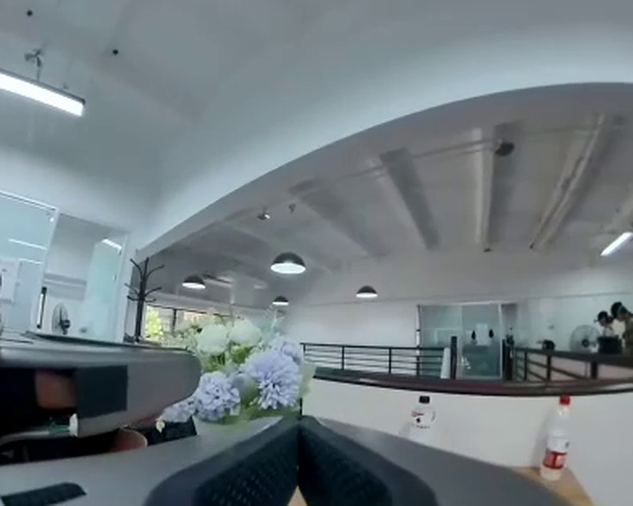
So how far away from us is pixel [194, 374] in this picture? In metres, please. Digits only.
0.115
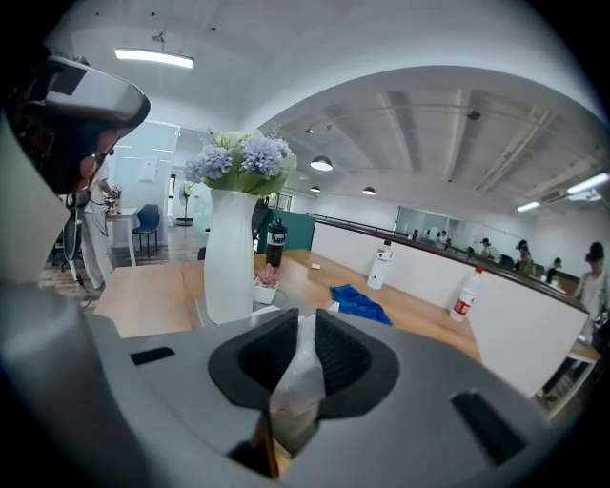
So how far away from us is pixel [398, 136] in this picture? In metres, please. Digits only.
2.720
